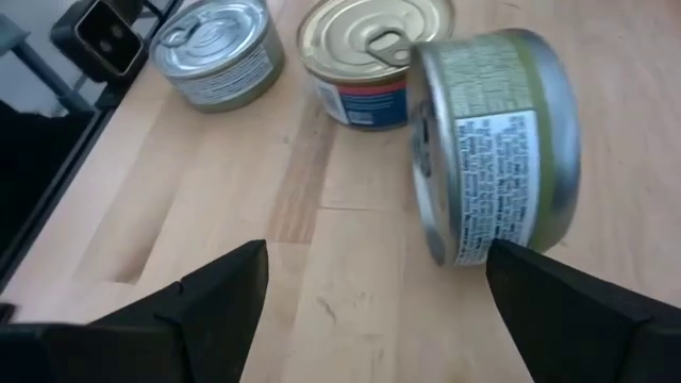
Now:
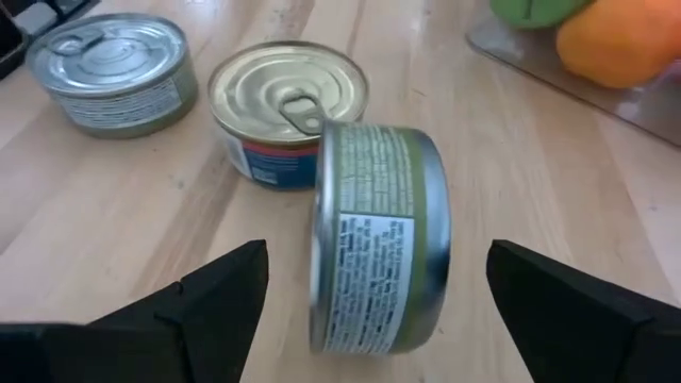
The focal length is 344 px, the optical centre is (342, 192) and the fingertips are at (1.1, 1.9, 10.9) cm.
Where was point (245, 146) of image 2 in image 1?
[340, 90]
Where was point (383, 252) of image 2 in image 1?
[507, 148]
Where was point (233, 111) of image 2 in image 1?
[322, 60]
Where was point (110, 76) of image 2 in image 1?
[211, 55]
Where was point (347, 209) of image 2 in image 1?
[462, 114]
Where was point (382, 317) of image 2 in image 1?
[514, 215]
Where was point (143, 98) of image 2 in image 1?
[241, 68]
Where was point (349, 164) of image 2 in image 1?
[455, 72]
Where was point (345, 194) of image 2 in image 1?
[457, 101]
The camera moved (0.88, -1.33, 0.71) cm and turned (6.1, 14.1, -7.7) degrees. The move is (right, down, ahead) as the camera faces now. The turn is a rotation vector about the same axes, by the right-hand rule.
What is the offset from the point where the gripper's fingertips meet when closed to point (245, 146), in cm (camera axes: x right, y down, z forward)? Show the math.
Same point in image 1: (340, 90)
Lens distortion: small
Without the rotation = (340, 90) rotated by (-6.1, -14.1, 7.7) degrees = (266, 122)
Shift in y = 122 - 146 = -24 px
Pixels from centre = 122 - 192 = -70 px
Depth = (focal length * move down - pixels from centre * move ahead) / shift = (344 * (-1.33) - (-70) * 0.71) / (-24) = (-457.52 - (-49.7)) / (-24) = -407.82 / (-24) = 17.0 cm
Right of the camera = (x - centre x) * depth / focal length = (245 - 342) * 17.0 / 344 = -4.8 cm
Down from the camera = (y - centre y) * depth / focal length = (146 - 192) * 17.0 / 344 = -2.3 cm
From the fingertips = (right, down, depth) - fingertips = (-4.8, -2.3, 17.0) - (1.1, 1.9, 10.9) = (-5.9, -4.2, 6.1) cm
If I closed now, would that point be between the fingertips? no
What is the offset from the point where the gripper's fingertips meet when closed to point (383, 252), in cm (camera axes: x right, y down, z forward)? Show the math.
Same point in image 1: (507, 148)
Lens distortion: small
Without the rotation = (507, 148) rotated by (-6.1, -14.1, 7.7) degrees = (413, 202)
Shift in y = 202 - 252 = -50 px
Pixels from centre = 202 - 192 = 10 px
Depth = (focal length * move down - pixels from centre * move ahead) / shift = (344 * (-1.33) - 10 * 0.71) / (-50) = (-457.52 - 7.1) / (-50) = -464.62 / (-50) = 9.3 cm
Right of the camera = (x - centre x) * depth / focal length = (383 - 342) * 9.3 / 344 = 1.1 cm
Down from the camera = (y - centre y) * depth / focal length = (252 - 192) * 9.3 / 344 = 1.6 cm
From the fingertips = (right, down, depth) - fingertips = (1.1, 1.6, 9.3) - (1.1, 1.9, 10.9) = (0.0, -0.3, -1.6) cm
If I closed now, would that point be between the fingertips? yes
